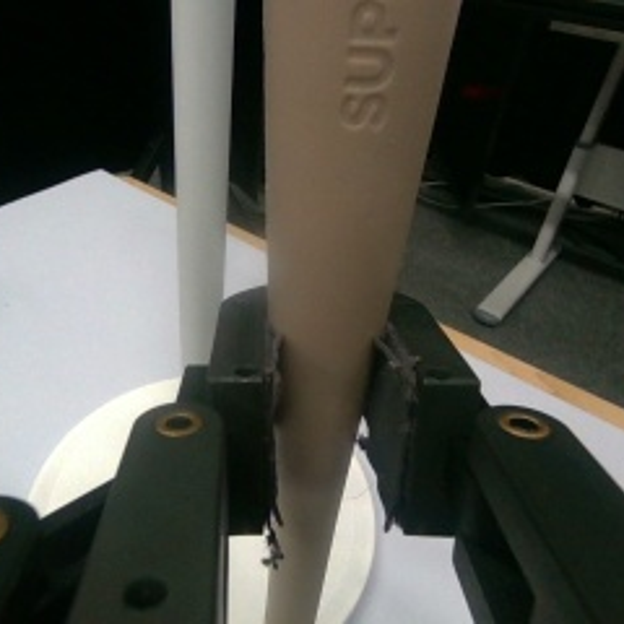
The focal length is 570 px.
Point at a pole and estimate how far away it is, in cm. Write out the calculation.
Location: (201, 167)
Edges: (175, 181), (227, 181)
Apparent span = 227 − 175 = 52 px
Actual span ≈ 2.0 cm
Distance = focal length × actual span / apparent span = 570 × 2.0 / 52 = 21.9 cm
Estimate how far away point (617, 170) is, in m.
1.45
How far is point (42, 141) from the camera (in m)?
1.74
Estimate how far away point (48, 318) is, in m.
0.48
